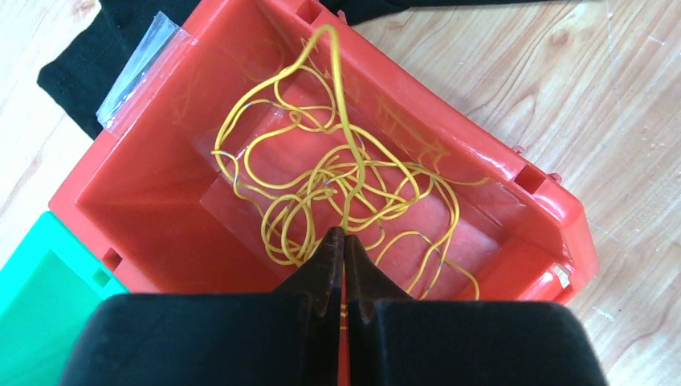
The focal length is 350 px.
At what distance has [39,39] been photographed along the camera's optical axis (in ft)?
0.730

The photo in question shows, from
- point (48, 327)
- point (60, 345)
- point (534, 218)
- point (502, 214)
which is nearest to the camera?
point (534, 218)

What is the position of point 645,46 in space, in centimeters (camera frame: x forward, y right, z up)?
(16.8, 14.6, 7.3)

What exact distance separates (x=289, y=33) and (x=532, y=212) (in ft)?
0.347

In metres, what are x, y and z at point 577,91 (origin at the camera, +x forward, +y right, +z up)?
(0.172, 0.116, 0.053)

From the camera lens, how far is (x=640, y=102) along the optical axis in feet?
0.551

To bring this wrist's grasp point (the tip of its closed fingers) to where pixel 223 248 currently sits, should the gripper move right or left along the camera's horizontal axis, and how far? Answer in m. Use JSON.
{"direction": "left", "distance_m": 0.061}

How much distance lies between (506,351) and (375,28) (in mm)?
189

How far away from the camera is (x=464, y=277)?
0.557 feet

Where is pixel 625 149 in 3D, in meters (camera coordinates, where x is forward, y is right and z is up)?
(0.169, 0.137, 0.023)

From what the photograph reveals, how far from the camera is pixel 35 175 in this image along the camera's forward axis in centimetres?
22.3

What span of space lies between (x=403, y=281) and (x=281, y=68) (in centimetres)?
11.9

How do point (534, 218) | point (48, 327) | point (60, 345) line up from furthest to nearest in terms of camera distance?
point (60, 345), point (48, 327), point (534, 218)

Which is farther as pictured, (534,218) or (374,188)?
(374,188)

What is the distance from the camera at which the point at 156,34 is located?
0.120 m

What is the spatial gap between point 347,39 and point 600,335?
0.603ft

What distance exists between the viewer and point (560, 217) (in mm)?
100

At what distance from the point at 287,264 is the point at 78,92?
0.168 meters

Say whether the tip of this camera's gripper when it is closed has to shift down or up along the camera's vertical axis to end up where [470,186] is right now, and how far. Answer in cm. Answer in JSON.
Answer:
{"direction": "up", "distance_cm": 2.2}

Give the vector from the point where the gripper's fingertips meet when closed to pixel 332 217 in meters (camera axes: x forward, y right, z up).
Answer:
(0.029, -0.006, 0.008)

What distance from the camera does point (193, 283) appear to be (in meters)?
0.140

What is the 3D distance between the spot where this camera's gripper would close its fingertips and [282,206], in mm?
46

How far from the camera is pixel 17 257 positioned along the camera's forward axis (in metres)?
0.130

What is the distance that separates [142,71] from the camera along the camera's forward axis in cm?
12.1

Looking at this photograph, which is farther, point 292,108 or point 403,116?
point 292,108

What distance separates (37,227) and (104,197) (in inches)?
1.01
